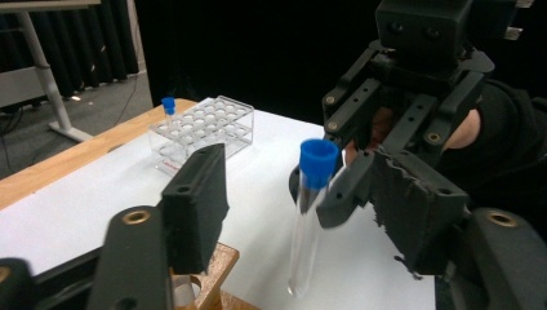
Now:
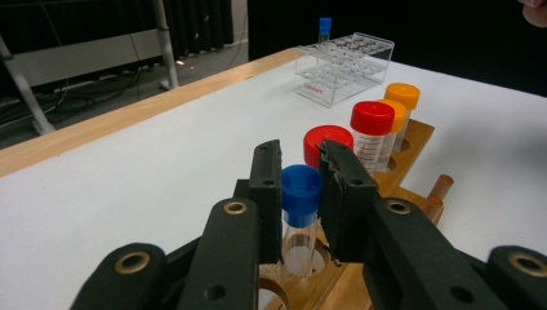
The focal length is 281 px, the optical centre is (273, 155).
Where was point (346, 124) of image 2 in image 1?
hidden
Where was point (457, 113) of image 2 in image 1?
hidden
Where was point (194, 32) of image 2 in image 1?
[89, 65]
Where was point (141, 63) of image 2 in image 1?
[19, 105]
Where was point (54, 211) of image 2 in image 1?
out of view
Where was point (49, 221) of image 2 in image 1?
out of view
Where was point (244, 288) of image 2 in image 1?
on the gripper
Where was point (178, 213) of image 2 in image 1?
out of view
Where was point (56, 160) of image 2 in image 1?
out of view
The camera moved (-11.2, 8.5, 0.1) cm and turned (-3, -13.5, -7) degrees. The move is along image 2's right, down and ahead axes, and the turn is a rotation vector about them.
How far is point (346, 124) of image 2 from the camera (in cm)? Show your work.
In image 1: hidden, so can't triangulate
Estimated depth: about 39.0 cm
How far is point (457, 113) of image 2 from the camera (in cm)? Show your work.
In image 1: hidden, so can't triangulate
Estimated depth: about 42.7 cm
